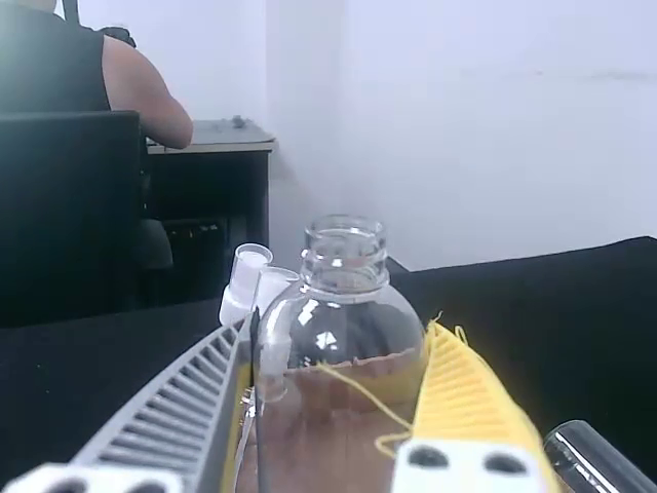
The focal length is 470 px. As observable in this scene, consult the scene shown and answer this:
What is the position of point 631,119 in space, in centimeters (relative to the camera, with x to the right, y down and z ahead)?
(51.9, -19.8, 76.7)

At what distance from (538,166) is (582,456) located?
79.0cm

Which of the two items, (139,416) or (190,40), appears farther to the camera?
(190,40)

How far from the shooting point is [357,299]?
0.355 feet

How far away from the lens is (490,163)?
105.0 centimetres

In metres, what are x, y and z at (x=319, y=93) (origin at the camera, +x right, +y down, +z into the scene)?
(0.015, -0.522, 1.669)

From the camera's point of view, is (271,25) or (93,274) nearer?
(93,274)

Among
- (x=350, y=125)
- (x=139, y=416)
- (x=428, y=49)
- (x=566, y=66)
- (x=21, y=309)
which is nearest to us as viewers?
(x=139, y=416)

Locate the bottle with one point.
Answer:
(344, 262)

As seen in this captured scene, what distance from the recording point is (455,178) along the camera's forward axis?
3.782ft

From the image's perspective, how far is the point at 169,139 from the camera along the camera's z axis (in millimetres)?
906

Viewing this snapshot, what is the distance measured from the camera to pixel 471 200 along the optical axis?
111.3cm

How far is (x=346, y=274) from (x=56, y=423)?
30.4 centimetres

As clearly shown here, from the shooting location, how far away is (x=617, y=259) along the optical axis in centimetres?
65.4

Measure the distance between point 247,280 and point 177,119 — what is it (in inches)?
29.52

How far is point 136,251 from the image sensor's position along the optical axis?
0.690 metres

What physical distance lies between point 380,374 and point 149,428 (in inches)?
1.94

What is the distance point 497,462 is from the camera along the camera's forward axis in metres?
0.076
